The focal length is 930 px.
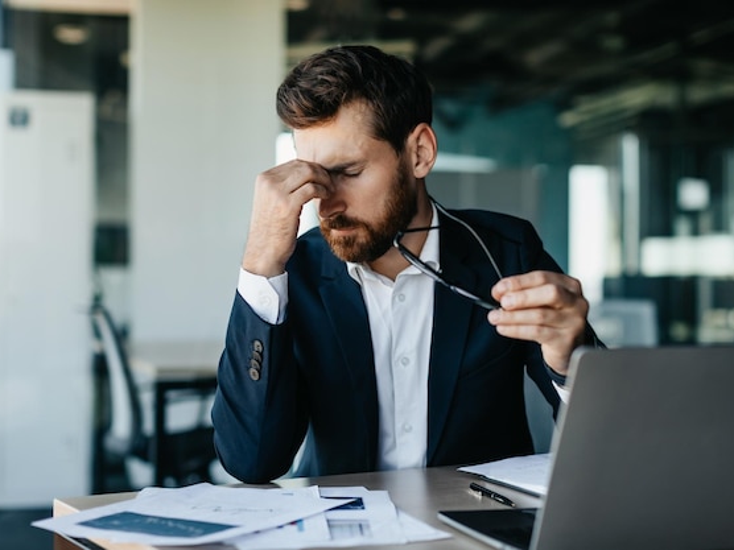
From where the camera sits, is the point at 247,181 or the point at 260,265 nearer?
the point at 260,265

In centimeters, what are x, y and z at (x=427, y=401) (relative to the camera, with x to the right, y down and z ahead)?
(11, 23, 170)

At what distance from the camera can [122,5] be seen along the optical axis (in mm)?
4102

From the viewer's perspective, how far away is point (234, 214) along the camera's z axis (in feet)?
13.9

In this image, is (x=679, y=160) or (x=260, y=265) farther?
(x=679, y=160)

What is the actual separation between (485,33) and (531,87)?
0.75 metres

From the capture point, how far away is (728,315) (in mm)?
6293

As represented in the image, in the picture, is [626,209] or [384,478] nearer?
[384,478]

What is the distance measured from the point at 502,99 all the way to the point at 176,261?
3.79 metres

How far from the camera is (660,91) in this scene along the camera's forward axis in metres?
6.76

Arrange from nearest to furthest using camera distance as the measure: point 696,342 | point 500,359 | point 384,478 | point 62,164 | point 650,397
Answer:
point 650,397 < point 384,478 < point 500,359 < point 62,164 < point 696,342

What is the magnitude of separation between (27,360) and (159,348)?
1.82ft

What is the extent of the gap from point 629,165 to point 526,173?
1.98m

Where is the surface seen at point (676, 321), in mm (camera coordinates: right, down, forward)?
(2148, 321, 6492)

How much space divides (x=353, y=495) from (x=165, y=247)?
9.97 ft

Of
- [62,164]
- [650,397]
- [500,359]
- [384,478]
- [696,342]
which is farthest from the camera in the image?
[696,342]

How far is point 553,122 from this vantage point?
7205 mm

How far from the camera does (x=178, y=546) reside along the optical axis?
1.02m

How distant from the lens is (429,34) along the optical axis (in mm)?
6339

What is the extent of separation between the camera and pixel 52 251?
13.0ft

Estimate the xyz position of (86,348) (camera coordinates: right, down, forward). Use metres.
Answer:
(-1.21, 0.32, 4.01)

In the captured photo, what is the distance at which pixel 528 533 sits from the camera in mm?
1084

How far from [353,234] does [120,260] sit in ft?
8.34
